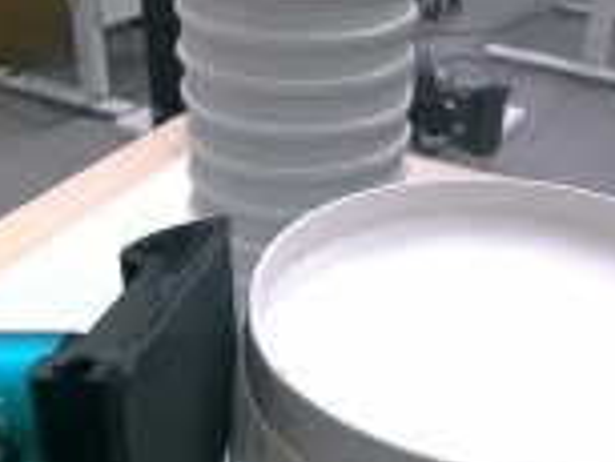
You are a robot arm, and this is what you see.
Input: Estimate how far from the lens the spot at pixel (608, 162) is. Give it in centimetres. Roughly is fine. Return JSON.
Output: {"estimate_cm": 223}
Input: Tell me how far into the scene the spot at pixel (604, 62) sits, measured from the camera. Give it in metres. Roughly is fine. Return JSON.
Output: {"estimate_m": 2.78}
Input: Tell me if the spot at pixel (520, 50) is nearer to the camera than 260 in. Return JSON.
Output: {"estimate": true}
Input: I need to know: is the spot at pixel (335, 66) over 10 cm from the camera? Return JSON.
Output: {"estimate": true}
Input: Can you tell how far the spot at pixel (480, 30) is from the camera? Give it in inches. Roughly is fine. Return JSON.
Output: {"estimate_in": 125}
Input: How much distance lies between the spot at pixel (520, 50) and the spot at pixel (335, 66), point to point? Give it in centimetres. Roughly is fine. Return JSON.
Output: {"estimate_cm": 285}
